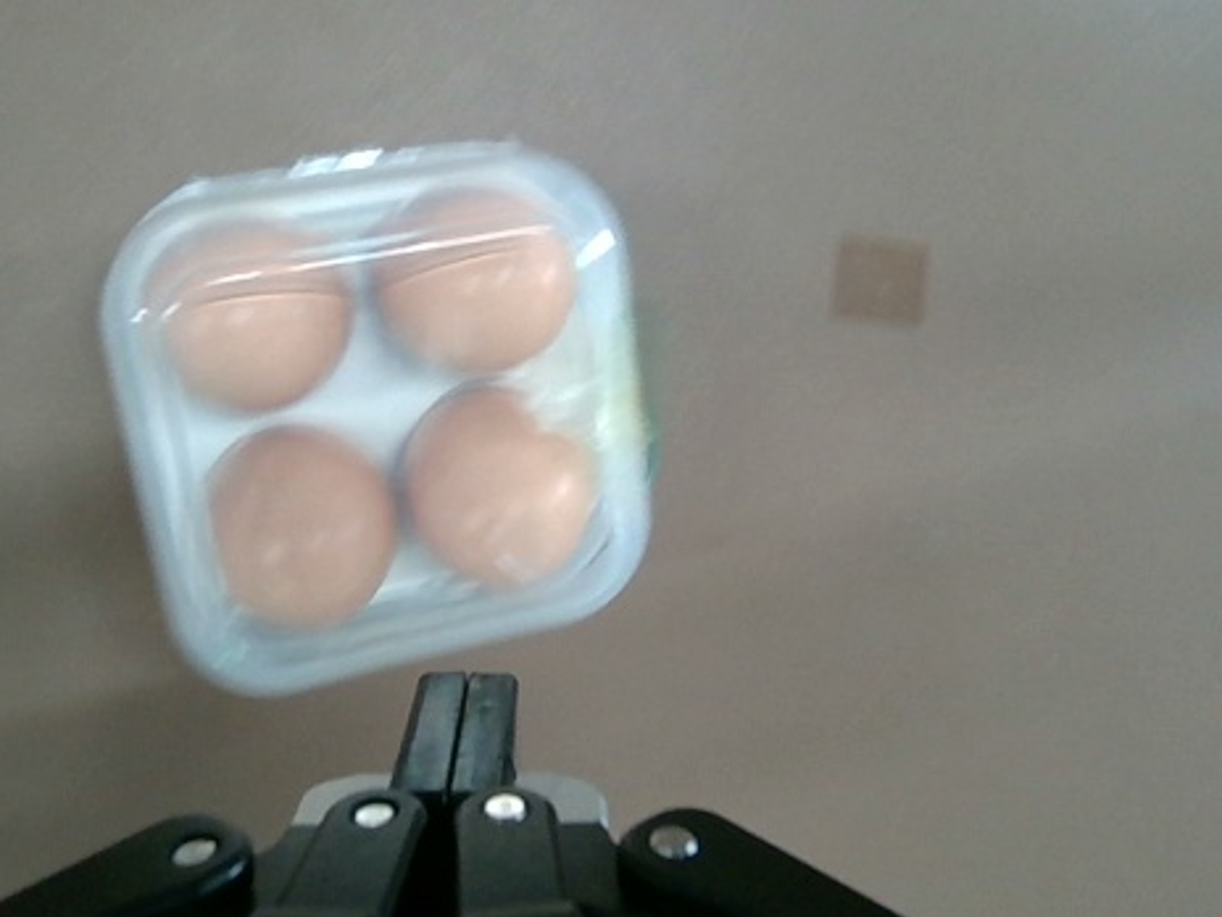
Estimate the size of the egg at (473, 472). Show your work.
Actual size ≈ 4.5 cm
Edge pixels: (418, 430), (575, 550)
Size in the image = sqrt((575 - 418)^2 + (550 - 430)^2) = 198 px
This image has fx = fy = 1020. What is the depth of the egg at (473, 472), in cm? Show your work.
Distance = focal length * actual size / size in the image = 1020 * 4.5 / 198 = 23.2 cm
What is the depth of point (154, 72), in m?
0.24
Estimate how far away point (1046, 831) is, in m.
0.32
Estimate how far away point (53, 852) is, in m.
0.24
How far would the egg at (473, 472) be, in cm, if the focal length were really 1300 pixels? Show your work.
Distance = focal length * actual size / size in the image = 1300 * 4.5 / 198 = 29.5 cm
